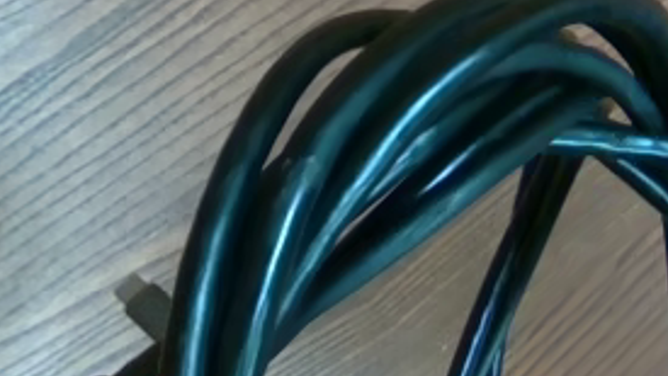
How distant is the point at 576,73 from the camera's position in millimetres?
110

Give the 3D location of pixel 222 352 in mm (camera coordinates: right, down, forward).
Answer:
(-12, 17, 81)

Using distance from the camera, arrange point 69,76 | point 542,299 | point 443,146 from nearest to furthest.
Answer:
point 443,146 < point 69,76 < point 542,299

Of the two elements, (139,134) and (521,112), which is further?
(139,134)

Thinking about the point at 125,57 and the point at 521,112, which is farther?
the point at 125,57

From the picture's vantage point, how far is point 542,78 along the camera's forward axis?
10.9 centimetres

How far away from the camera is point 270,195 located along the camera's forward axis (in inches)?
3.33

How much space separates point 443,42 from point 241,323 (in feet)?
0.130

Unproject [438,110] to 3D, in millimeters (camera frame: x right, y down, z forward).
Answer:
(12, -9, 94)

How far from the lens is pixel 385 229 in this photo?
0.320 feet

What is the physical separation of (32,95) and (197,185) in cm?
9.1

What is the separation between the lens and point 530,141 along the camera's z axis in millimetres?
107

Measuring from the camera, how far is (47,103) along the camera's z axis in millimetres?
351

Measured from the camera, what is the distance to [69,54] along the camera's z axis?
0.357 metres

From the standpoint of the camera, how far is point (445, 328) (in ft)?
1.521

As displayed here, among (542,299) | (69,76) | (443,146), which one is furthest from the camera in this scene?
(542,299)

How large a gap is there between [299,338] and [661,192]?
30.2 cm

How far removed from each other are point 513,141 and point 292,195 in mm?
35

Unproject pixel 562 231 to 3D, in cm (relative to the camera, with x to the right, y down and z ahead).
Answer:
(13.5, 2.7, 50.6)

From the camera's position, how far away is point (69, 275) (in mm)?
357

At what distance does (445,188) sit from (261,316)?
0.103ft

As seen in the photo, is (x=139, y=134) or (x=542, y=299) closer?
(x=139, y=134)

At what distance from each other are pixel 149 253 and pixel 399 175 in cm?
29.7
